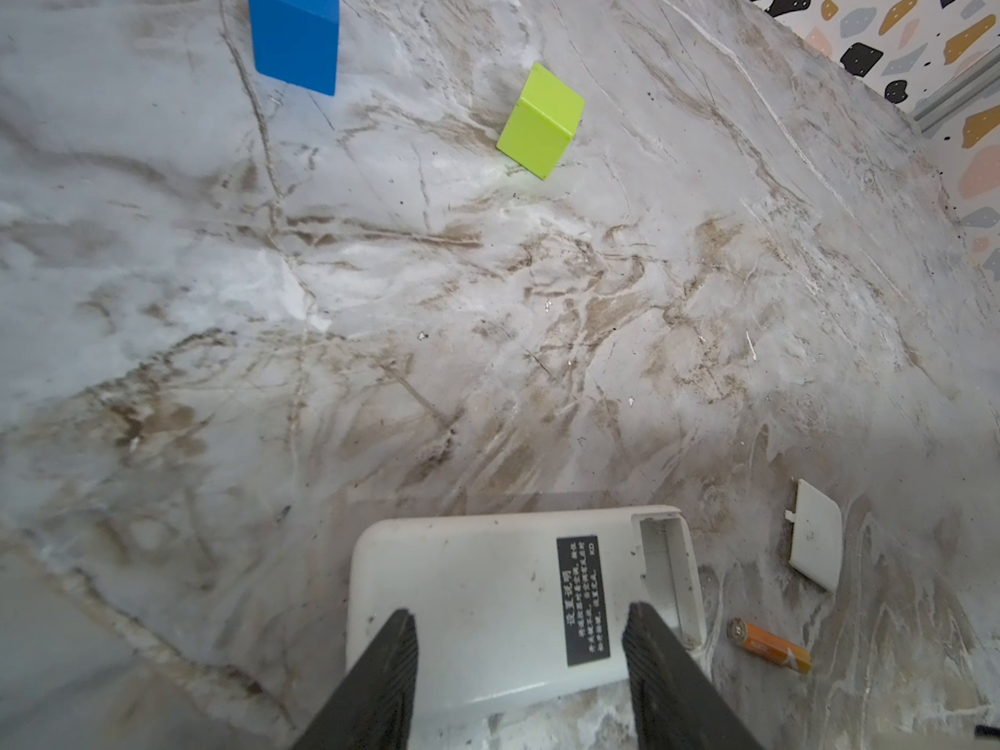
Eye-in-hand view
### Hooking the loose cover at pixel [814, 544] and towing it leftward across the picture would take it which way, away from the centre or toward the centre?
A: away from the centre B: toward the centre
B

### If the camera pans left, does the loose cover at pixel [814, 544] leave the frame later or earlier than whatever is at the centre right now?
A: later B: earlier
B

